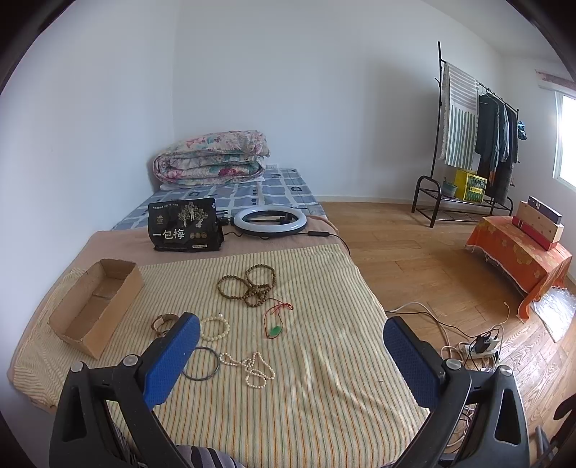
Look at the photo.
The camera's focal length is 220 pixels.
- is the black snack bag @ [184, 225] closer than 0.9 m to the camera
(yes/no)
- Yes.
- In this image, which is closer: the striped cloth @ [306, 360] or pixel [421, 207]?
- That's the striped cloth @ [306, 360].
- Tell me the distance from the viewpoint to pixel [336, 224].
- The camera is 1.6 m from pixel [336, 224].
